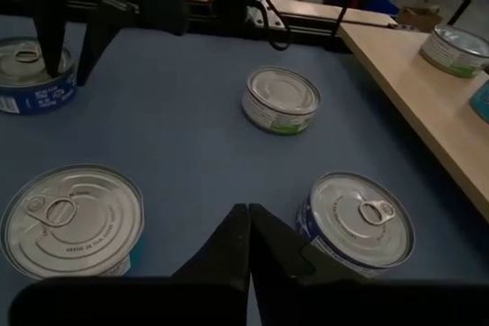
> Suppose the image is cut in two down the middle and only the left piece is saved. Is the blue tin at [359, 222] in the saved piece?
no
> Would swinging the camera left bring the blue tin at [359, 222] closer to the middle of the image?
no
